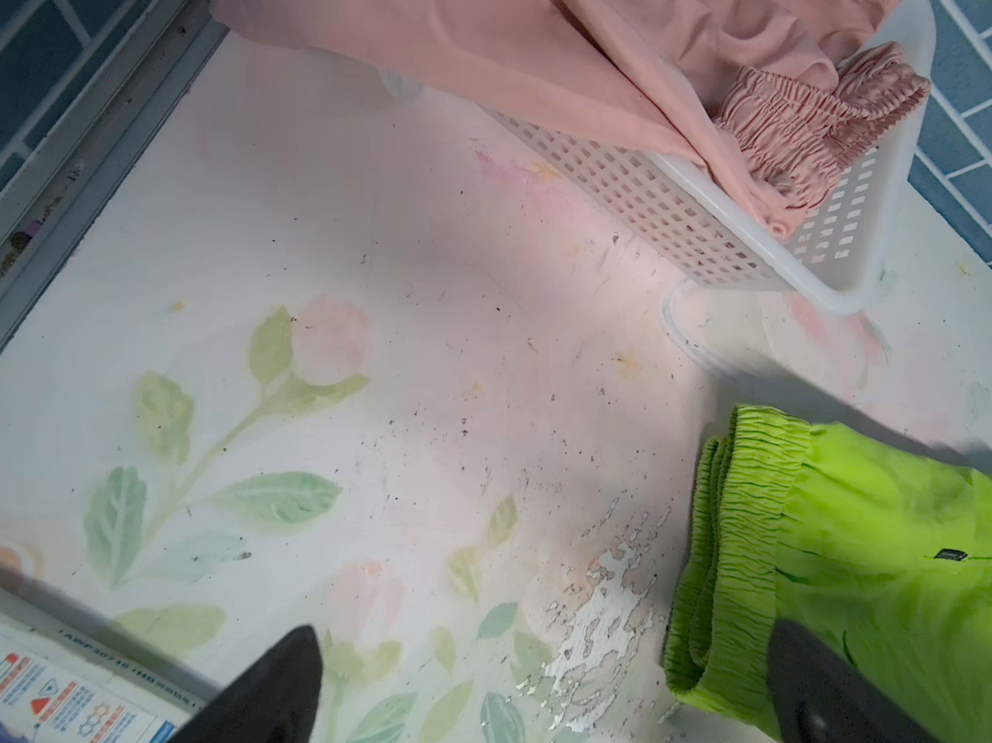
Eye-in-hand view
<question>If the hand keeps moving straight where it points, how far until the fingertips are level with the basket at 657,193 in cm? A rough figure will do. Format: JSON</question>
<answer>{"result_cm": 22}</answer>
<question>For the fingers to point straight at the basket at 657,193, how much horizontal and vertical travel is needed in cm? A rough figure will do. Format: JSON Count right and up as positive.</question>
<answer>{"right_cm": 7, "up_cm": 6}</answer>
